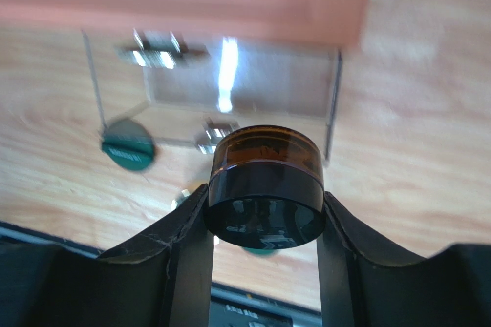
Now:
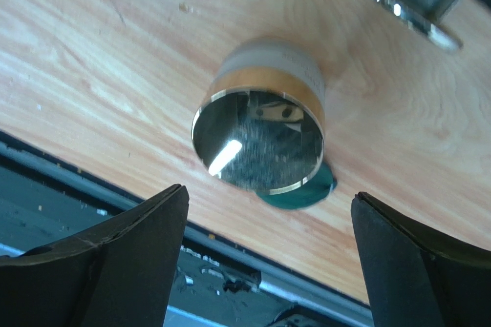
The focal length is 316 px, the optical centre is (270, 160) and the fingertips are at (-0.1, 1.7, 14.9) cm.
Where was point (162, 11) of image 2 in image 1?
[162, 172]
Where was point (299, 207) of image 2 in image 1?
[272, 251]
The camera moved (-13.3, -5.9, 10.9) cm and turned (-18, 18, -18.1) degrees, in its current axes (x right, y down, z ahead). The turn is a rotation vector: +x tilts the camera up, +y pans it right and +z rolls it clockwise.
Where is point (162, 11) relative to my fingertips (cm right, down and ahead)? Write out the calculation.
In image 1: (162, 172)
Lens distortion: small
Corrected for the turn = (162, 172) rotated by (18, -18, 18.1) degrees = (42, 1)
Parallax in x = 42 - 162 = -120 px
Pixels from centre = 42 - 270 = -228 px
Depth = (focal length · move right - pixels from centre · move ahead) / parallax = (316 · (-13.3) - (-228) · 10.9) / (-120) = (-4202.8 - (-2485.2)) / (-120) = -1717.6 / (-120) = 14.3 cm
Right of the camera = (x - centre x) · depth / focal length = (162 - 270) · 14.3 / 316 = -4.9 cm
Down from the camera = (y - centre y) · depth / focal length = (11 - 160) · 14.3 / 316 = -6.7 cm
From the fingertips = (right, down, depth) - fingertips = (-4.9, -6.7, 14.3) - (-0.1, 1.7, 14.9) = (-4.8, -8.4, -0.6) cm
Would closing now pinch that exact spot? no
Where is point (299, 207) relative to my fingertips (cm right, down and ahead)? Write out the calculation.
In image 1: (272, 251)
Lens distortion: small
Corrected for the turn = (272, 251) rotated by (18, -18, 18.1) degrees = (158, 132)
Parallax in x = 158 - 299 = -141 px
Pixels from centre = 158 - 270 = -112 px
Depth = (focal length · move right - pixels from centre · move ahead) / parallax = (316 · (-13.3) - (-112) · 10.9) / (-141) = (-4202.8 - (-1220.8)) / (-141) = -2982 / (-141) = 21.1 cm
Right of the camera = (x - centre x) · depth / focal length = (299 - 270) · 21.1 / 316 = 1.9 cm
Down from the camera = (y - centre y) · depth / focal length = (207 - 160) · 21.1 / 316 = 3.1 cm
From the fingertips = (right, down, depth) - fingertips = (1.9, 3.1, 21.1) - (-0.1, 1.7, 14.9) = (2.0, 1.4, 6.2) cm
Would closing now pinch that exact spot? no
